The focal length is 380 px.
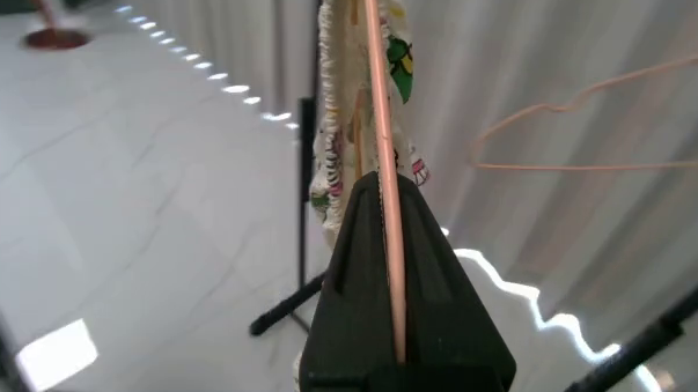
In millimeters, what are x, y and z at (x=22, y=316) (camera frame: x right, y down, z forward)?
(-1002, 370, 1130)

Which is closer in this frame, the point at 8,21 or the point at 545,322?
the point at 545,322

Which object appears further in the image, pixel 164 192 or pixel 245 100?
pixel 245 100

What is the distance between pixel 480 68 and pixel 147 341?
1282 millimetres

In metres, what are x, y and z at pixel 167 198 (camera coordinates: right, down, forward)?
(-0.760, 0.008, 1.550)

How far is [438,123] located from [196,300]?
3.308 feet

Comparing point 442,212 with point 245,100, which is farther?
point 245,100

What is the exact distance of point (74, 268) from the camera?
1.265 m

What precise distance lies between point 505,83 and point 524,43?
0.390ft

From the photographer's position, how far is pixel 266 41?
5.970 ft

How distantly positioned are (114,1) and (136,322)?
3008 mm

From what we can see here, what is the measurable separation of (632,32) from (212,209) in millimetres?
1452

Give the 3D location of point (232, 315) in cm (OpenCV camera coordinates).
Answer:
(-37.9, 38.4, 120.5)

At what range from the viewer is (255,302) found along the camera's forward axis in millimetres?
1249

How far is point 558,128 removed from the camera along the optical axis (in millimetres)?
1002

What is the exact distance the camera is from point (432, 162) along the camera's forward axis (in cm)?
136.3

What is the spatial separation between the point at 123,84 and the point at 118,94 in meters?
0.104

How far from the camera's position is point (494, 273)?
1.371 meters

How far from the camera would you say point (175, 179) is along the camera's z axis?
5.360ft

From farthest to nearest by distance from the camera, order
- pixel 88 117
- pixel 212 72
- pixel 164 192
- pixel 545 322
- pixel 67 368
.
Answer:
pixel 212 72, pixel 88 117, pixel 164 192, pixel 545 322, pixel 67 368

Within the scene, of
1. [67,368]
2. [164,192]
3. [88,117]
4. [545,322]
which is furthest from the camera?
[88,117]

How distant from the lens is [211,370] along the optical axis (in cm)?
107.1

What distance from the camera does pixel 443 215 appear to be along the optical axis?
1437mm
